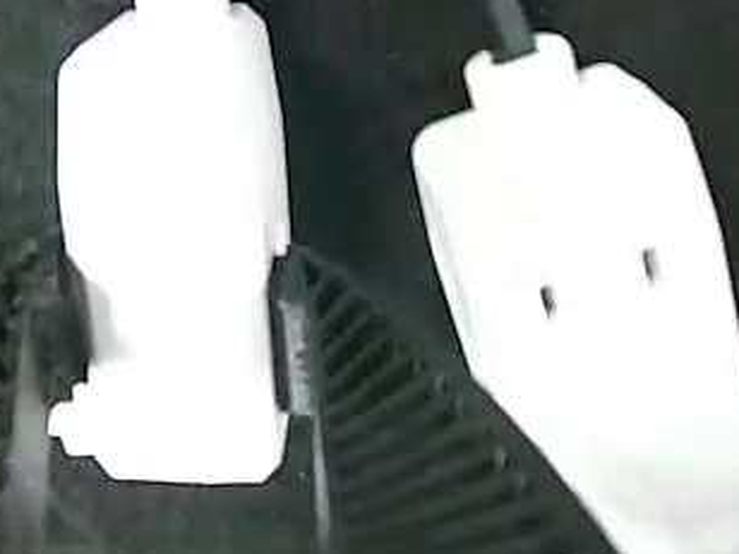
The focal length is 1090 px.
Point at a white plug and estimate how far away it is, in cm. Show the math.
Location: (173, 125)
Endpoints: (61, 215), (289, 215)
Span in the image = 289 − 61 = 228 px
Actual span ≈ 2.6 cm
Depth = focal length × actual span / span in the image = 1090 × 2.6 / 228 = 12.4 cm
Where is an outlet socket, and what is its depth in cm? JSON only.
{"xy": [598, 267], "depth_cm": 11.6}
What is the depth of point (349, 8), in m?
0.129
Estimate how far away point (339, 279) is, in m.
0.118
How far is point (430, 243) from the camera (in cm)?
14.0
